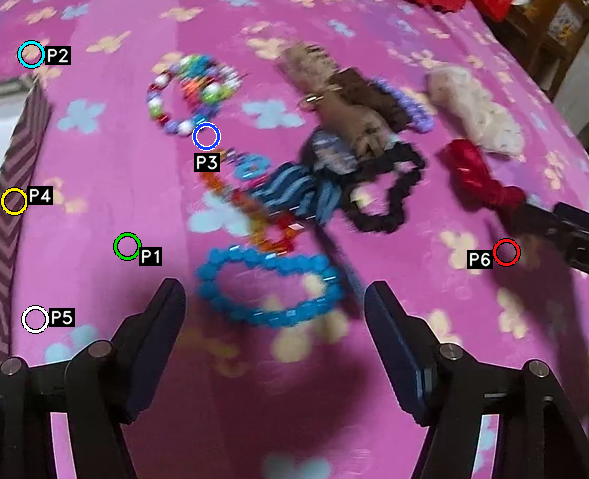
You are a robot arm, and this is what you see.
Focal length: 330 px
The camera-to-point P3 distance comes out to 205 mm.
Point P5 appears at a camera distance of 126 mm.
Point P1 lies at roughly 159 mm from the camera.
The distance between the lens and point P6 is 234 mm.
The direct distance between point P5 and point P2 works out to 261 mm.
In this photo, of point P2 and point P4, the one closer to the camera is point P4.
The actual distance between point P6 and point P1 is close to 279 mm.
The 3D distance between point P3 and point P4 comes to 132 mm.
